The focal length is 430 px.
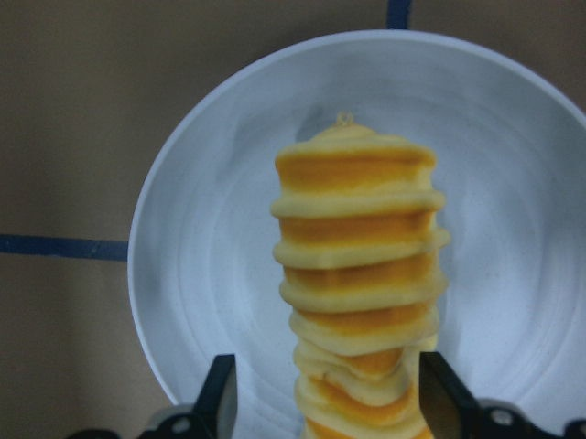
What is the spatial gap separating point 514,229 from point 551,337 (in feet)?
0.168

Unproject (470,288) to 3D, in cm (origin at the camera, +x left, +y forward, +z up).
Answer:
(-7.7, 18.7, -3.0)

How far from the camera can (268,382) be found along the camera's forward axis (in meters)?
0.208

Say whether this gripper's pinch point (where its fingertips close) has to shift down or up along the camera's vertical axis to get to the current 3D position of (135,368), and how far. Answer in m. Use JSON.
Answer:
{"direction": "down", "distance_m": 0.021}

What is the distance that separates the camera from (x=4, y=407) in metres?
0.242

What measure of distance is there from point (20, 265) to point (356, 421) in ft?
0.598

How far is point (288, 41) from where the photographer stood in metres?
0.176

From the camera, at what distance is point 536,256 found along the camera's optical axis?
17.9cm

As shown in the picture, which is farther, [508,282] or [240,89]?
[508,282]

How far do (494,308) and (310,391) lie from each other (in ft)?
0.293

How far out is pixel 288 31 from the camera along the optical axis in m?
0.175

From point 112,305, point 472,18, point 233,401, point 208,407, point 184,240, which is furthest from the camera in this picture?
point 112,305

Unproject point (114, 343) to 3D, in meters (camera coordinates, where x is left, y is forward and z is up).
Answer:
(0.094, 0.222, -0.065)

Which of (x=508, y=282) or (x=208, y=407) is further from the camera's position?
(x=508, y=282)

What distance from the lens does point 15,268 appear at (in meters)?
0.219

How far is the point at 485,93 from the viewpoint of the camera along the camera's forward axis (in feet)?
0.508

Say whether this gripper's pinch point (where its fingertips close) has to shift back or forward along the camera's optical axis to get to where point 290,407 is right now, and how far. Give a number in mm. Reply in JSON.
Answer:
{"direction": "forward", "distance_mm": 48}

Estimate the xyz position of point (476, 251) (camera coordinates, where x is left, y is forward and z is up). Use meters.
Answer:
(-0.078, 0.182, -0.014)

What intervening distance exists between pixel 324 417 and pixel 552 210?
12.3 centimetres

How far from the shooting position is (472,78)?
0.151m

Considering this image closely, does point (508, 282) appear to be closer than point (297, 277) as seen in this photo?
No

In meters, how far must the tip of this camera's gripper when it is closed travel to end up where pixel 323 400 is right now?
0.011

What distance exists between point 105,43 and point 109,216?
7.8 cm

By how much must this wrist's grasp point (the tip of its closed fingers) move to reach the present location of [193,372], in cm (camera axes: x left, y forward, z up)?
(5.9, 3.8, -1.4)

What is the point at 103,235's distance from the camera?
20.8 cm

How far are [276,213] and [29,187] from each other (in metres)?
0.133

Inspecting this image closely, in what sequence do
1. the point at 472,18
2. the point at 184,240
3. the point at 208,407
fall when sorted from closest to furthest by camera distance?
the point at 208,407 → the point at 472,18 → the point at 184,240
